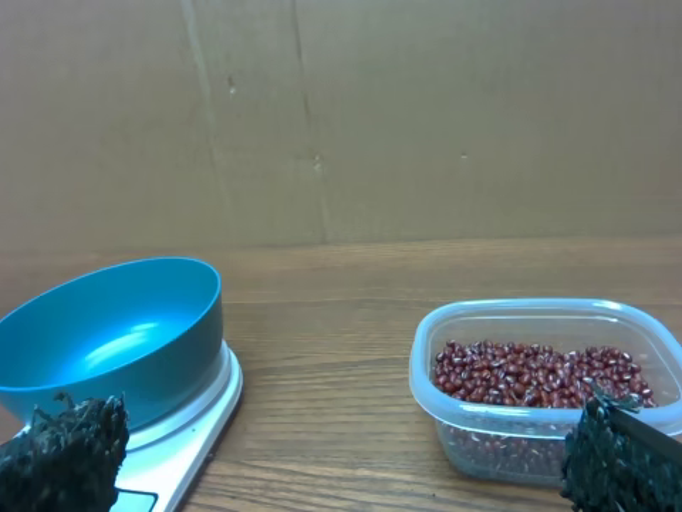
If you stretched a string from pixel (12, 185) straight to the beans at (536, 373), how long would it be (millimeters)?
about 807 mm
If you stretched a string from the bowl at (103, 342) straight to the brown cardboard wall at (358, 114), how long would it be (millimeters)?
about 384 mm
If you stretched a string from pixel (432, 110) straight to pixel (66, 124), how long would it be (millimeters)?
about 523 mm
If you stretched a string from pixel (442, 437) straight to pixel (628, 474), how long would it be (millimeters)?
about 217 mm
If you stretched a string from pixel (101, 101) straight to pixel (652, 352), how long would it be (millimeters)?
about 700 mm
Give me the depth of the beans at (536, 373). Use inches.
about 11.7 in
